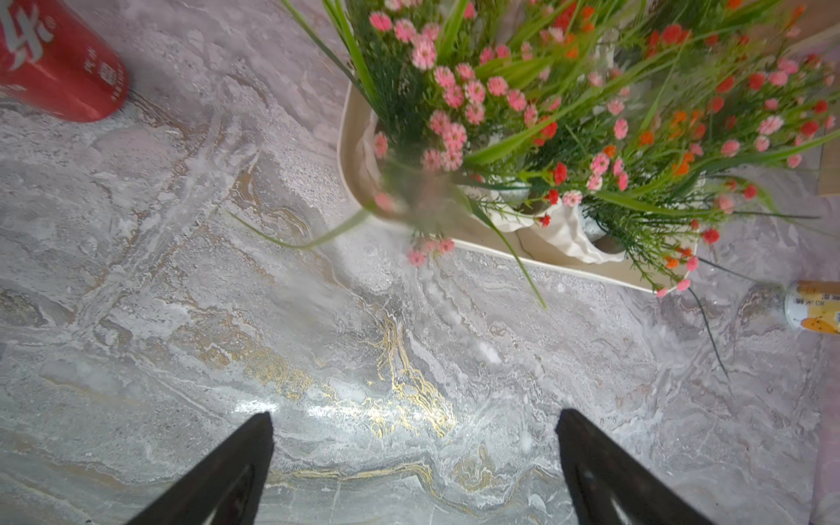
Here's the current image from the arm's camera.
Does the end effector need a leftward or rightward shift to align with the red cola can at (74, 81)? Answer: Left.
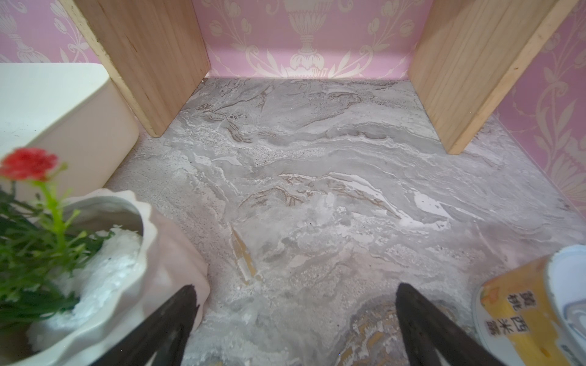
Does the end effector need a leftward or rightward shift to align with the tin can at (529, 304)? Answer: Right.
